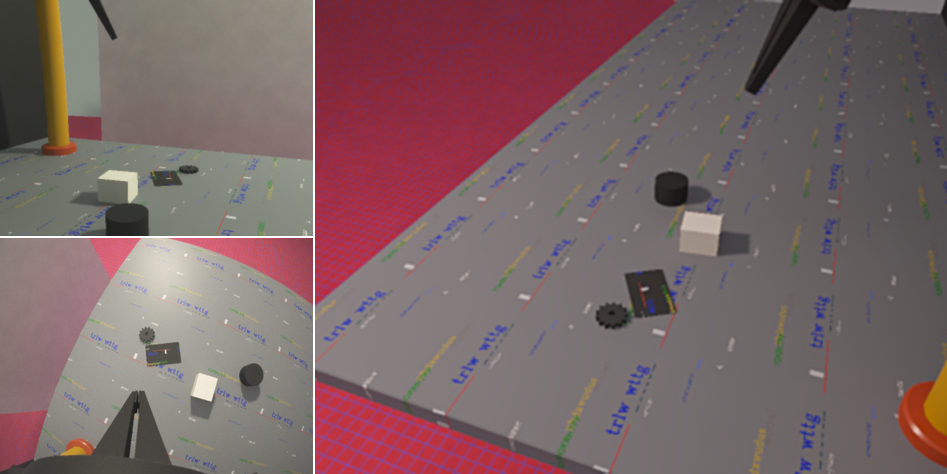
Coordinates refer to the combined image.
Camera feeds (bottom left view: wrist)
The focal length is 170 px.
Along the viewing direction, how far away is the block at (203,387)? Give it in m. Depth: 0.362 meters.
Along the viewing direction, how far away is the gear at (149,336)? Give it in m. Depth: 0.429 meters.
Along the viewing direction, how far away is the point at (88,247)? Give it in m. Depth: 0.683 meters.
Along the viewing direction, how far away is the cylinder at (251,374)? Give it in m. Depth: 0.362 meters.
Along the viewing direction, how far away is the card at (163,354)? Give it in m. Depth: 0.423 meters.
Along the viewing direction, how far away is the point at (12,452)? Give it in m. Depth: 1.031 meters.
